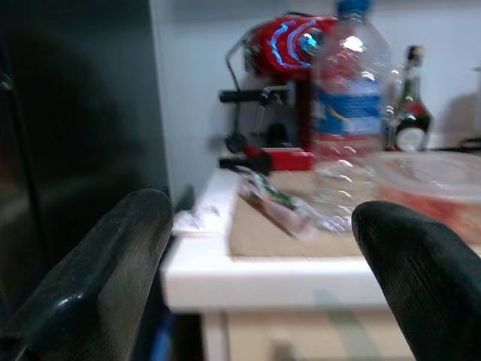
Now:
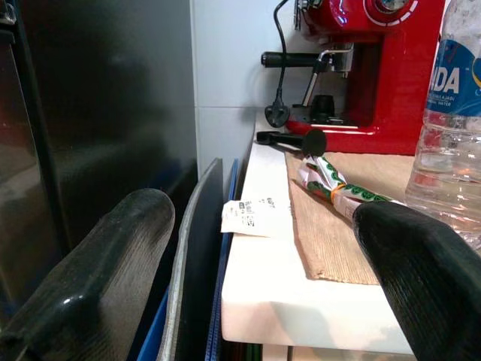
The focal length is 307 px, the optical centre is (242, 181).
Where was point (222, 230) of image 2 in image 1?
[173, 231]
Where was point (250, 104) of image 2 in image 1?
[215, 136]
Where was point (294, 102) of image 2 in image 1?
[252, 131]
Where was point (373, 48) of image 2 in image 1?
[308, 84]
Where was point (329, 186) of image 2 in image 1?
[262, 195]
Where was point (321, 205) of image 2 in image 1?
[256, 210]
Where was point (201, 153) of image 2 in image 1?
[172, 181]
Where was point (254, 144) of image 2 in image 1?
[216, 169]
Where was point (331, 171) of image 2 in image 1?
[265, 184]
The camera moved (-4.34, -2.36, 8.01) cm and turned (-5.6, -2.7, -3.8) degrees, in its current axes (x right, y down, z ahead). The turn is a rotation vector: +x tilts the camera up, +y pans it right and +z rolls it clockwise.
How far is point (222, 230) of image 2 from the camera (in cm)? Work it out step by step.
In image 1: (173, 231)
Lens distortion: small
Corrected for the turn = (173, 231) rotated by (5.6, 2.7, 3.8) degrees = (187, 196)
Parallax in x = 187 − 222 = -35 px
Pixels from centre = 187 − 242 = -55 px
Depth = (focal length × move right − pixels from centre × move ahead) ÷ parallax = (307 × (-4.34) − (-55) × 8.01) ÷ (-35) = (-1332.38 − (-440.55)) ÷ (-35) = -891.83 ÷ (-35) = 25.5 cm
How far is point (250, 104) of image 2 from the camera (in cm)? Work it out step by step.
In image 1: (215, 136)
Lens distortion: small
Corrected for the turn = (215, 136) rotated by (5.6, 2.7, 3.8) degrees = (233, 104)
Parallax in x = 233 − 250 = -17 px
Pixels from centre = 233 − 242 = -9 px
Depth = (focal length × move right − pixels from centre × move ahead) ÷ parallax = (307 × (-4.34) − (-9) × 8.01) ÷ (-17) = (-1332.38 − (-72.09)) ÷ (-17) = -1260.29 ÷ (-17) = 74.1 cm
